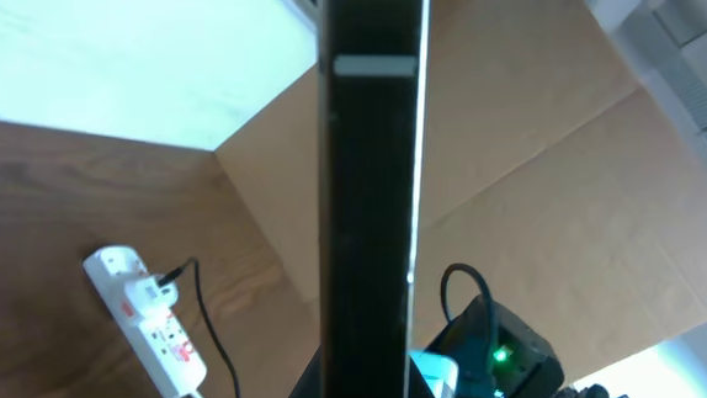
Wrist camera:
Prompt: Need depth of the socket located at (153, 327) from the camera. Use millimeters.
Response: 484 mm

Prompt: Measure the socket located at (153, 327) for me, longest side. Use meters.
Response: 0.203 m

